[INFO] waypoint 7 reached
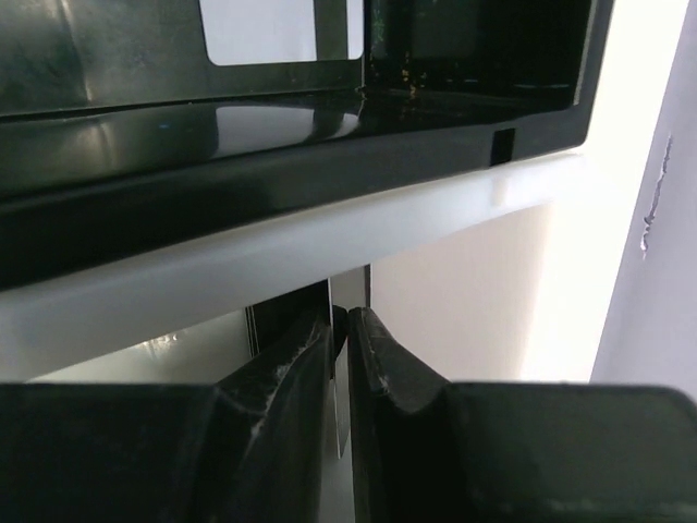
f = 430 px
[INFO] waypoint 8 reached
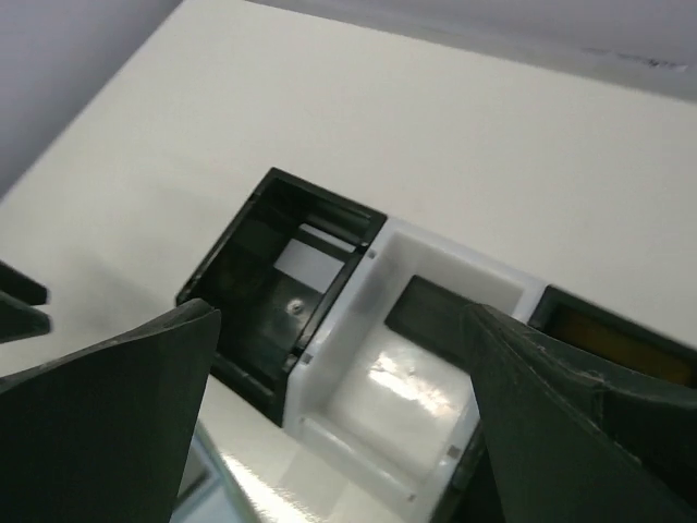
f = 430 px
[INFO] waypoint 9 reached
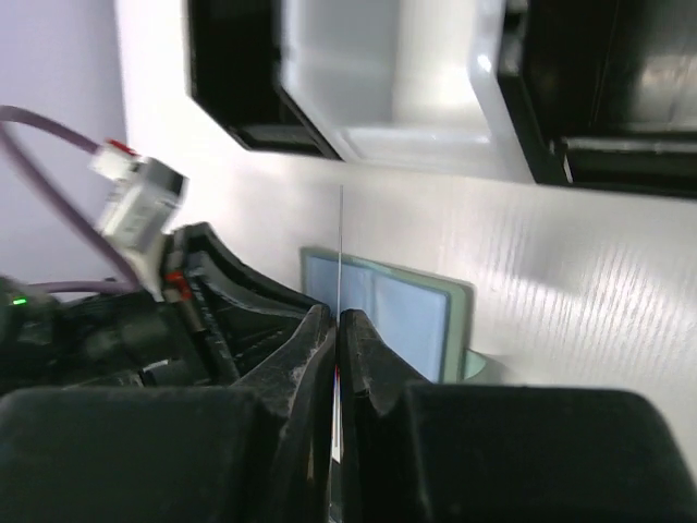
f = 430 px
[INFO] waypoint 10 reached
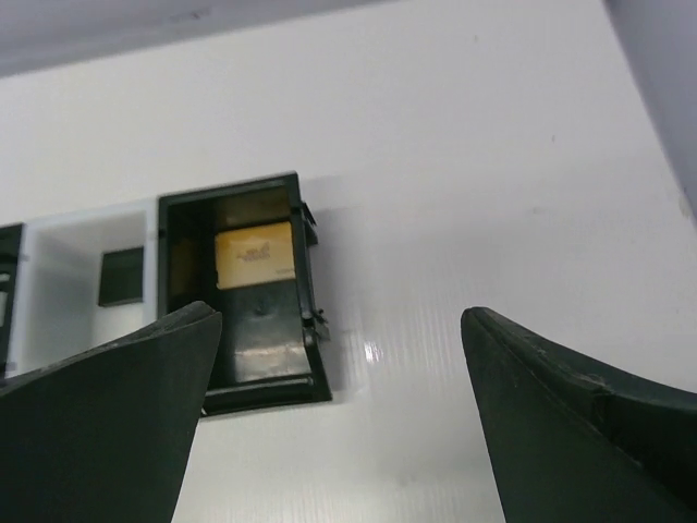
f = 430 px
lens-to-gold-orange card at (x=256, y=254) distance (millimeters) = 400
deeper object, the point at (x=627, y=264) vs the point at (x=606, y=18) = point at (x=606, y=18)
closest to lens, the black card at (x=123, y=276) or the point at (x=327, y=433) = point at (x=327, y=433)
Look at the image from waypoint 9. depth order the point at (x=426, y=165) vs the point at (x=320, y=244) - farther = point at (x=320, y=244)
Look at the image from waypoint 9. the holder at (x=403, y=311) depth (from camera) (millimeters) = 288
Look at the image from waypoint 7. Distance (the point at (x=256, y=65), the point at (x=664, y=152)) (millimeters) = 356
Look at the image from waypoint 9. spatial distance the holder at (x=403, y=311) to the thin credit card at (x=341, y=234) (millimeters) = 80
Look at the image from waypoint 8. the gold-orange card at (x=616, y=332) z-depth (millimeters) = 269
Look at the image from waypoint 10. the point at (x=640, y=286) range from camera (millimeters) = 365
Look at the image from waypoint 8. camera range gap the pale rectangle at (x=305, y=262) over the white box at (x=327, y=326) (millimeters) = 109
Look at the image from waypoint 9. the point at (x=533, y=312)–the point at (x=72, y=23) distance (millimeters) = 736
